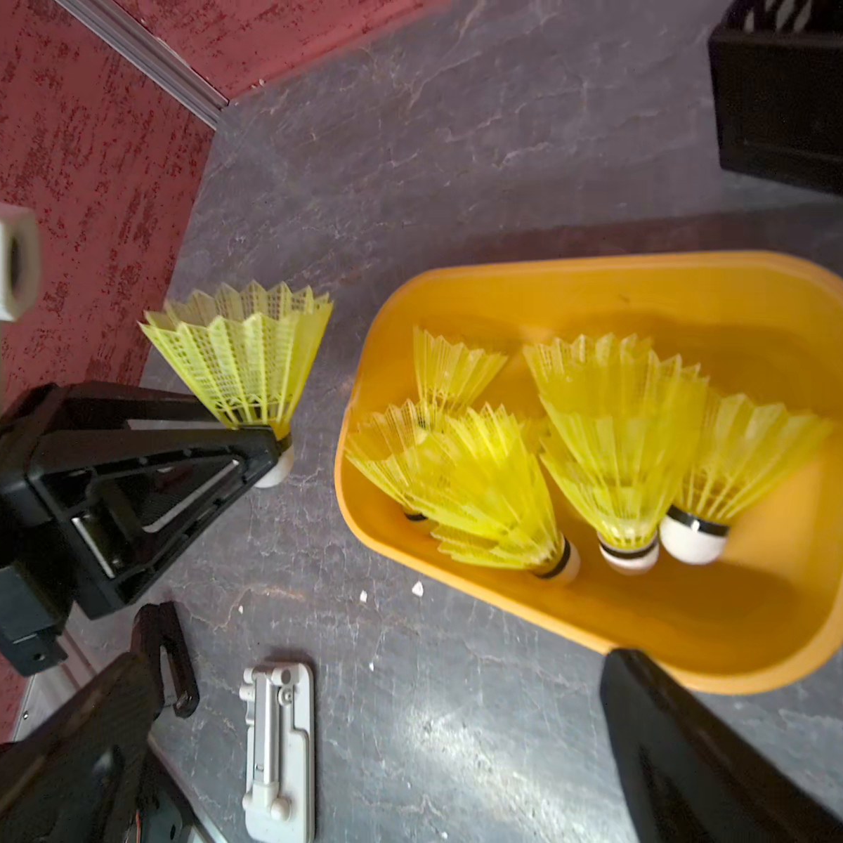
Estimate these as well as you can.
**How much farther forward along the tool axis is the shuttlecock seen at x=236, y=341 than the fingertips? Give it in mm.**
100mm

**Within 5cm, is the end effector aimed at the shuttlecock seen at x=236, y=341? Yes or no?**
No

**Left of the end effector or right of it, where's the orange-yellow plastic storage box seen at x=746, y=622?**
Right

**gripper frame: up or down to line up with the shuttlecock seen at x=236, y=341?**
Up

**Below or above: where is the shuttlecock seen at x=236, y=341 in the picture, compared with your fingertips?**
Above

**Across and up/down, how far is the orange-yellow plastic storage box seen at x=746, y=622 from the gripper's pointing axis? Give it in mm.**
166mm right, 85mm down

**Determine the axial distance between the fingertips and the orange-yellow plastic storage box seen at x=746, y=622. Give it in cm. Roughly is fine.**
9cm

